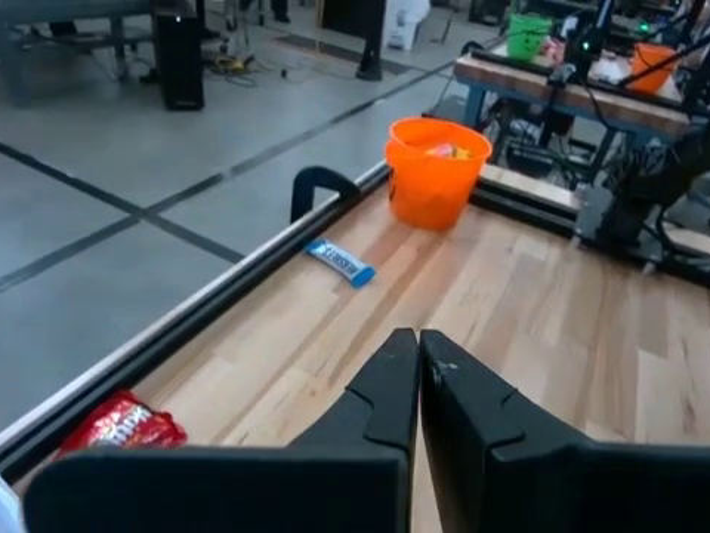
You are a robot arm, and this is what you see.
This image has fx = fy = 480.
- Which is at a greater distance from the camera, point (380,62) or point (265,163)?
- Point (380,62).
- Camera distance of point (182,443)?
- Looks like 1.2 ft.
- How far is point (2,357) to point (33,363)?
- Roughly 0.3 ft.
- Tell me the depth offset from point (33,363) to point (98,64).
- Point (98,64) sits 7.4 ft further back.
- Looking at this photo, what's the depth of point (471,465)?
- 0.2 ft from the camera.
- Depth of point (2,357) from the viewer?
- That's 4.9 ft.
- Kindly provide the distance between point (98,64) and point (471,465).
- Straight line: 14.6 ft.
